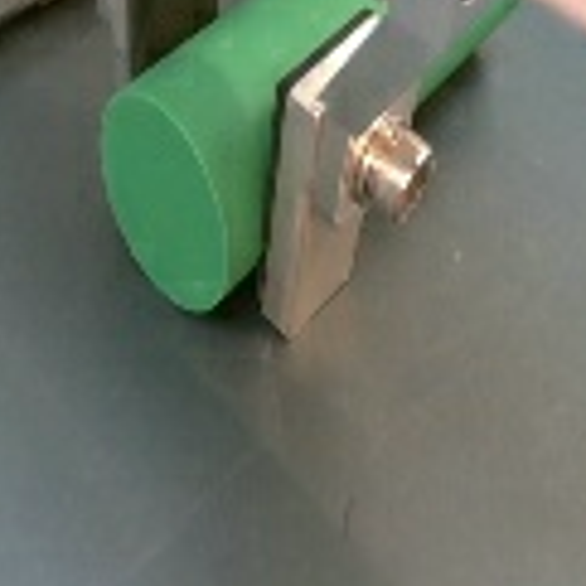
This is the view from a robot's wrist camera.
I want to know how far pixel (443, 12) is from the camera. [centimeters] About 9.5 centimetres.
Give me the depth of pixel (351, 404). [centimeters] About 13.5 centimetres.
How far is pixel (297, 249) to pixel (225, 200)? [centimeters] About 1.3 centimetres.
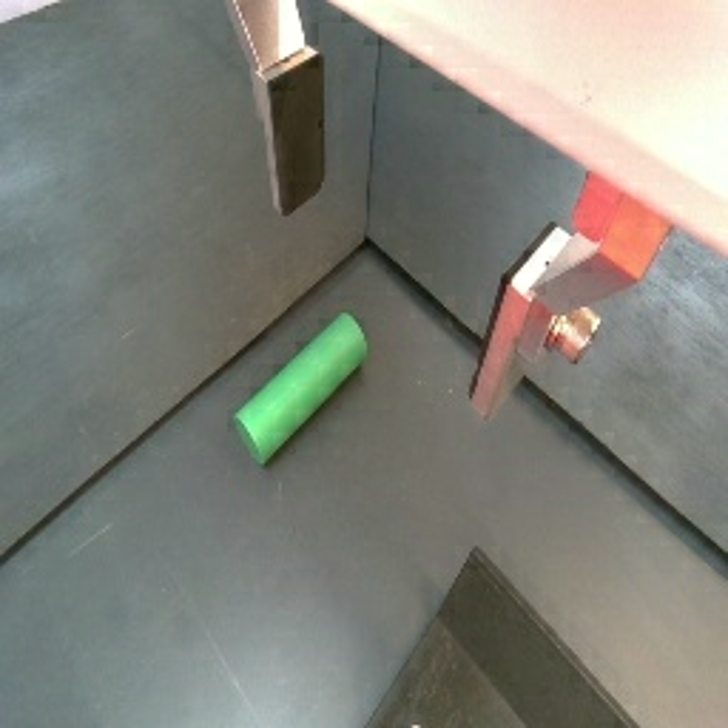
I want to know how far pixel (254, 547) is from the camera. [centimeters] About 28.6 centimetres.
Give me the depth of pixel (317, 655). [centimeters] About 25.7 centimetres.
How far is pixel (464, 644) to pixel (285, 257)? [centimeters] About 25.0 centimetres.
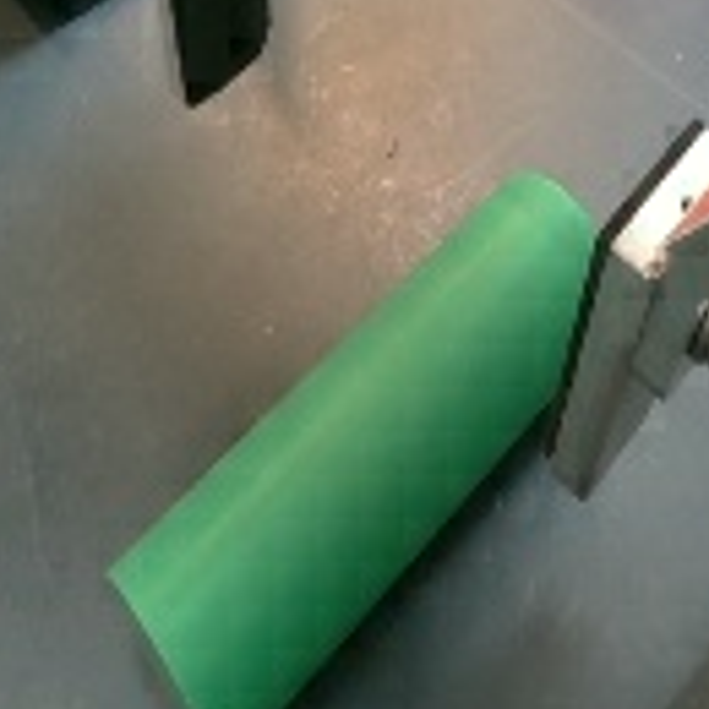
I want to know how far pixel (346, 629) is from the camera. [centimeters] About 14.4 centimetres.
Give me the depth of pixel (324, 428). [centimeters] About 14.3 centimetres.
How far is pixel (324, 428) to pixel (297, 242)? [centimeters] About 6.8 centimetres.
